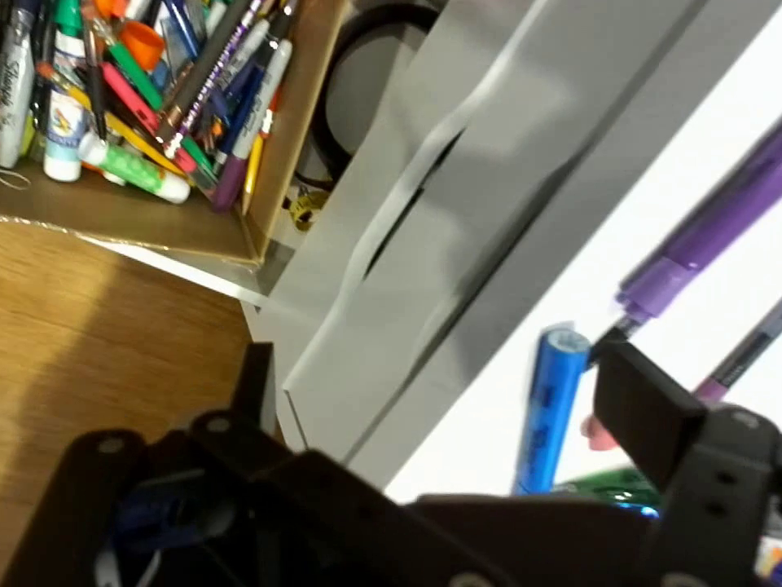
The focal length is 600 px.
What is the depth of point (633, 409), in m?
0.14
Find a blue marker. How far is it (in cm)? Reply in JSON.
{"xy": [564, 347], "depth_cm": 25.6}
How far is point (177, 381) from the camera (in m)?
1.12
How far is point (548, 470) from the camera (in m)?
0.29
